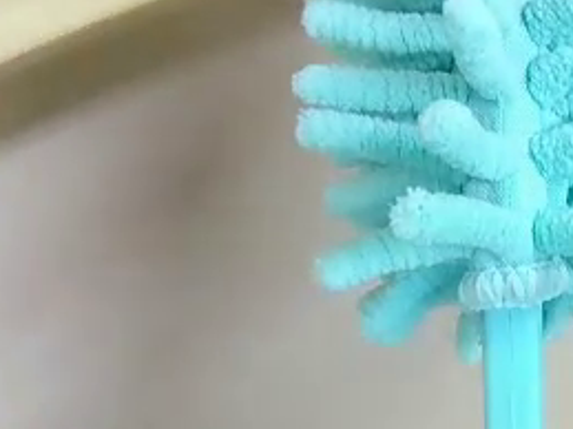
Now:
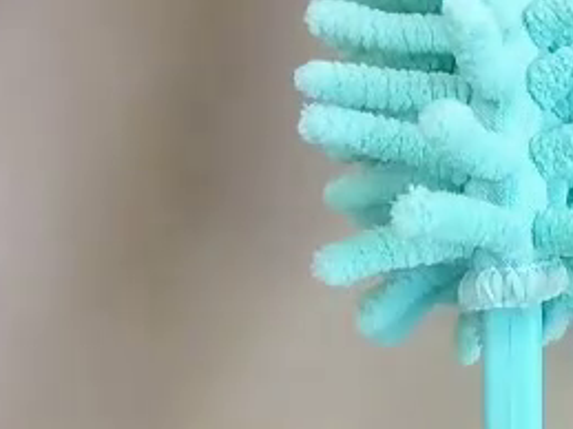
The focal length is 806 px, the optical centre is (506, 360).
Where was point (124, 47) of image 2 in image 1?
[21, 333]
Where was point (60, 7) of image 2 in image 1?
out of view
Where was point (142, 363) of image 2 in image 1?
out of view
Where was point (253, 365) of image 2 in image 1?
out of view
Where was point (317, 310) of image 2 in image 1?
out of view
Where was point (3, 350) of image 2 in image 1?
out of view
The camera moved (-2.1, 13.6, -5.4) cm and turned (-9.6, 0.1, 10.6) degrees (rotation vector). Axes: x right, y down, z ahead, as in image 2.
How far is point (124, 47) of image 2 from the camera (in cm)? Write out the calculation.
Match in image 1: (21, 333)
Lens distortion: too large to triangulate
Depth ≈ 35.8 cm
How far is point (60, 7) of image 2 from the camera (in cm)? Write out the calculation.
Match in image 1: out of view, so can't triangulate
Depth ≈ 33.6 cm
